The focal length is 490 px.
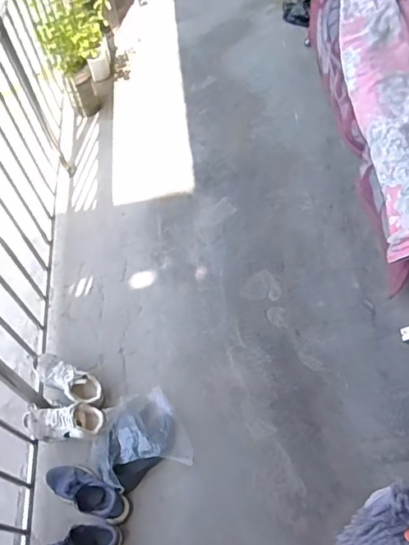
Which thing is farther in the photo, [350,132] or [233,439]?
[350,132]

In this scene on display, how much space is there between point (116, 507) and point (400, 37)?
183.3 centimetres

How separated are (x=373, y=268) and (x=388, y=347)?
289 mm

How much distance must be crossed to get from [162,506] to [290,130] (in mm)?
1601

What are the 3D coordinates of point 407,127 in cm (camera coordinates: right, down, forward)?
(61.3, -43.5, 160.2)

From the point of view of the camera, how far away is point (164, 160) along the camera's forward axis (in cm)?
217.7

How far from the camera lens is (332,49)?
2.017 m

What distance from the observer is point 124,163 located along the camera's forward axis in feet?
7.076

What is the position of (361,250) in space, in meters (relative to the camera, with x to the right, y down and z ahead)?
(0.551, -0.071, 1.799)

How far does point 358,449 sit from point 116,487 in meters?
0.718

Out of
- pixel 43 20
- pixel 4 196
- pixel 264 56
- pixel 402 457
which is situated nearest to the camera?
pixel 402 457

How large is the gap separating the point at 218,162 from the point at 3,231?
0.998 metres

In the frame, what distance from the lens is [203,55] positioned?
2.525m

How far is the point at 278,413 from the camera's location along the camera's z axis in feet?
4.978

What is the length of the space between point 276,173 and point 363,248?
1.622ft

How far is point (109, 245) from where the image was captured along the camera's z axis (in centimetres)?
195.9

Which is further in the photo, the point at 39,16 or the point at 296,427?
the point at 39,16

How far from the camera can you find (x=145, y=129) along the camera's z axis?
227.8cm

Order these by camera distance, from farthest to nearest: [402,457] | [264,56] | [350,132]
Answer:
1. [264,56]
2. [350,132]
3. [402,457]

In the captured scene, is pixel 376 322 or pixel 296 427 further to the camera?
pixel 376 322

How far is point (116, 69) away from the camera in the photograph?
2517 mm

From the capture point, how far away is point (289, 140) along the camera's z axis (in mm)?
2170

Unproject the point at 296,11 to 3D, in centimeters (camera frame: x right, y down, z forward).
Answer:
(43.5, -125.2, 254.8)
